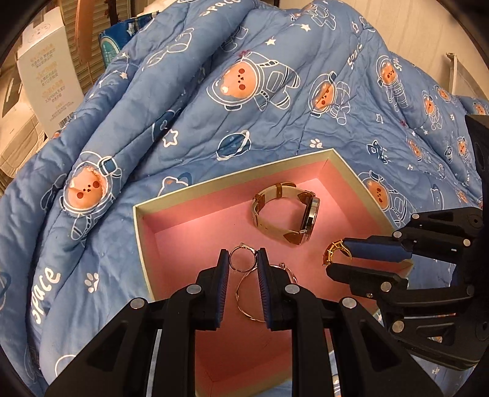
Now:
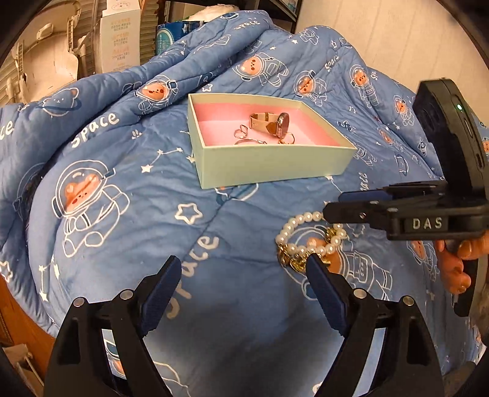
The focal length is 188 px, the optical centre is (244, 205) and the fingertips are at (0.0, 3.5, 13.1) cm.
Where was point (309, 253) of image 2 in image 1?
out of view
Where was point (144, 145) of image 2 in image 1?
[109, 312]
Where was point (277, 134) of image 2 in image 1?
[301, 242]
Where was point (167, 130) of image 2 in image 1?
[126, 268]
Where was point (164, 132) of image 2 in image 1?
[123, 272]
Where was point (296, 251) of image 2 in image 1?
out of view
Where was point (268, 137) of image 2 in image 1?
[287, 246]
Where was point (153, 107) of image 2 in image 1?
[94, 218]
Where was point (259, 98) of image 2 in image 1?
[261, 168]
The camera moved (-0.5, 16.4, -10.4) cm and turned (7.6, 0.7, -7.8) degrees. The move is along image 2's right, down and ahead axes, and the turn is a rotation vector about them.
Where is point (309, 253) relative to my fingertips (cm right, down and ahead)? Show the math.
In image 1: out of view, so can't triangulate
Depth by eye: about 14.8 cm
Right of the camera: about 5.5 cm
Down from the camera: about 4.0 cm
From the fingertips = (right, down, depth) - fingertips = (5.5, 4.0, 14.8) - (0.0, 3.5, 13.1) = (5.5, 0.5, 1.7) cm
Is that point where the fingertips would close? no
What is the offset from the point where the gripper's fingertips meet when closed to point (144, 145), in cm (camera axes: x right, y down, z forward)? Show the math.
In image 1: (109, 312)
Lens distortion: too large to triangulate
Depth by eye: about 19.9 cm
Right of the camera: about -12.2 cm
Down from the camera: about -7.4 cm
From the fingertips = (right, down, depth) - fingertips = (-12.2, -7.4, 19.9) - (0.0, 3.5, 13.1) = (-12.2, -10.9, 6.8) cm
Is that point where the fingertips would close? no
